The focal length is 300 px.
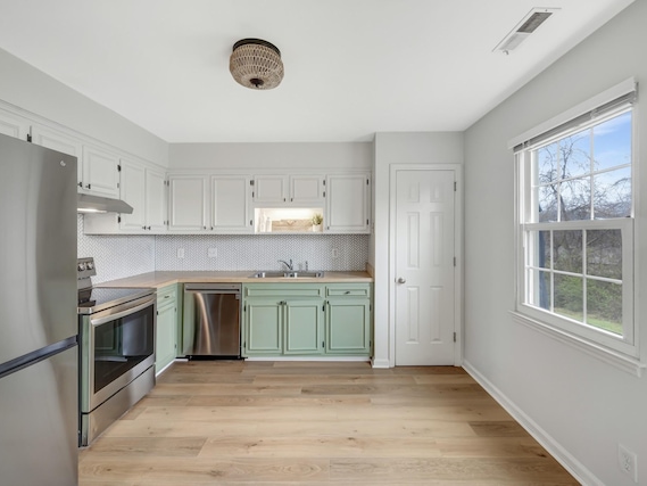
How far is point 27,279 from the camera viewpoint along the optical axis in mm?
1214

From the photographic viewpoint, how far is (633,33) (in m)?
1.41

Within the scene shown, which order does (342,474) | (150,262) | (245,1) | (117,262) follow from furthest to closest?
(150,262) > (117,262) > (342,474) > (245,1)

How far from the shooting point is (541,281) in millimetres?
2127

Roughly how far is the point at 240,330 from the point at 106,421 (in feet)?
4.41

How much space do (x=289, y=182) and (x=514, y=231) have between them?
229 centimetres

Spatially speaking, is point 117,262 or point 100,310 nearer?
point 100,310

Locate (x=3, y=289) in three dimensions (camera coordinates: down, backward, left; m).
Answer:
(0.18, -1.13, 1.22)

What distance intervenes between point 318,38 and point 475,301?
262cm

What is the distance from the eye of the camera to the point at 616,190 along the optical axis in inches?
61.4

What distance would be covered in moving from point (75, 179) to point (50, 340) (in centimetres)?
76

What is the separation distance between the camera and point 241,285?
3.22 m

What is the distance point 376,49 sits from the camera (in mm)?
1764

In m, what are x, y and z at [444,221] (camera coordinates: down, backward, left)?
(-0.23, -3.16, -1.27)

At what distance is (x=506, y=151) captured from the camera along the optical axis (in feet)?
7.92

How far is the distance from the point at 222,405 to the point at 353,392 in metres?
1.12

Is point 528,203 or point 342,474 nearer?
point 342,474

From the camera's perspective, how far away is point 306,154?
3.48m

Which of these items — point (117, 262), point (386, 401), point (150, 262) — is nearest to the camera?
point (386, 401)

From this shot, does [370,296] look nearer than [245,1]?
No

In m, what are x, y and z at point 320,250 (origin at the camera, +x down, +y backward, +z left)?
(0.10, -3.78, 0.05)

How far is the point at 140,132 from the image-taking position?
301 centimetres

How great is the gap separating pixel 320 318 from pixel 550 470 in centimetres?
209
